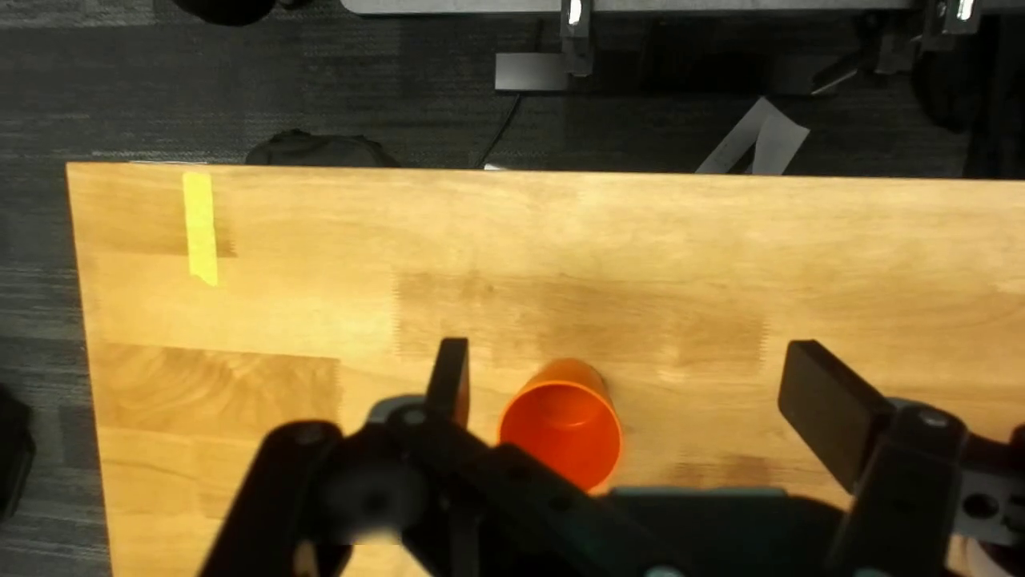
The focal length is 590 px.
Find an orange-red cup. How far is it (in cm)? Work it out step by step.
Pixel: (568, 425)
Edges: (519, 390), (621, 446)
Size in pixels = sqrt((621 - 519)^2 + (446 - 390)^2) = 116 px
Actual size ≈ 8.2 cm
Distance from the camera = focal length * actual size / size in pixels = 590 * 8.2 / 116 = 41.7 cm
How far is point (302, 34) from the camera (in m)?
1.19
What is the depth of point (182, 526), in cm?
52.0
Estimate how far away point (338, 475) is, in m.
0.10
